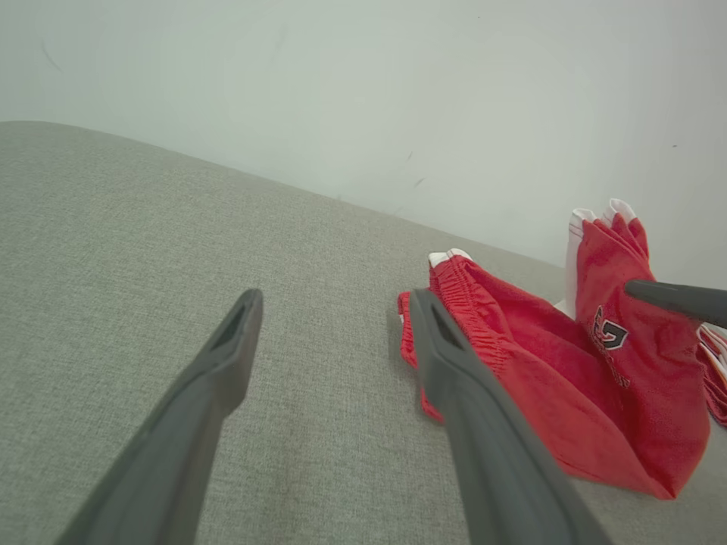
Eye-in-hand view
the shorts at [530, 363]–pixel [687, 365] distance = 0.092 m
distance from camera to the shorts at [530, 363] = 0.217 m
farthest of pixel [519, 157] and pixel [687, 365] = pixel [519, 157]
